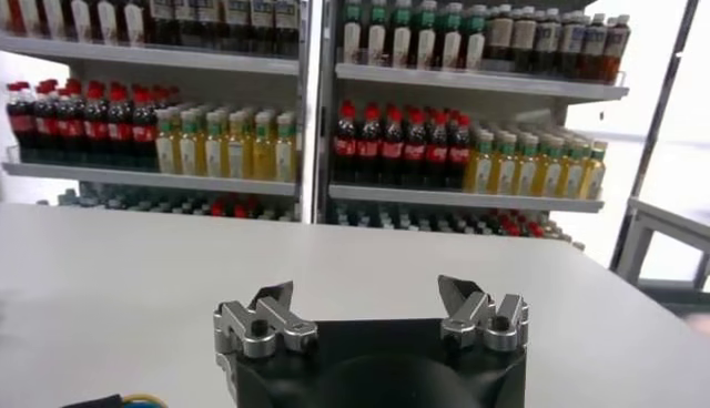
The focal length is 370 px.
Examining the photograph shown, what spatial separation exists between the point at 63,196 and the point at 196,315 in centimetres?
127.0

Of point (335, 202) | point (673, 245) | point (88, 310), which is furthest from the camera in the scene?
point (673, 245)

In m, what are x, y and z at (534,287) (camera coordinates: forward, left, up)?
(0.481, -0.229, -0.104)

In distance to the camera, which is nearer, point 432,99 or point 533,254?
point 533,254

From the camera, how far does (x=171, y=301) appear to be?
39.3 cm

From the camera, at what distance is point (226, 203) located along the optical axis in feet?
4.17

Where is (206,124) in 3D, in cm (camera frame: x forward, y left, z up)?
(116.9, 48.5, 26.6)

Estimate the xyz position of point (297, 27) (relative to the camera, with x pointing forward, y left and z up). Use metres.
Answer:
(1.071, 0.179, 0.529)

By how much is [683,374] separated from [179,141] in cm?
122.4

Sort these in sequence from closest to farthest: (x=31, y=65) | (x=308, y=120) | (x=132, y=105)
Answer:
(x=308, y=120)
(x=132, y=105)
(x=31, y=65)

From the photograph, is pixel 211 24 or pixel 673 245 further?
pixel 673 245

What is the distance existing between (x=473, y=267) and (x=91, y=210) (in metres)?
0.62

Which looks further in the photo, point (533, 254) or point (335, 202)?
point (335, 202)

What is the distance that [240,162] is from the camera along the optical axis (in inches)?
44.77

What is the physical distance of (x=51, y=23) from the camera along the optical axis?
1.05 m

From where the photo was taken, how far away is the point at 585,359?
35.4 centimetres

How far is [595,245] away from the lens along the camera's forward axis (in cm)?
178.5

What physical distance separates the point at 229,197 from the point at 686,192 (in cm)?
210.5

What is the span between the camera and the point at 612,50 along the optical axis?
43.13 inches

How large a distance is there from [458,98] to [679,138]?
1129 mm

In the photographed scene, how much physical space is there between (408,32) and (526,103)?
0.65 m

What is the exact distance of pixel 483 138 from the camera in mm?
1137

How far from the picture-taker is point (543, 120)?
1.47 m
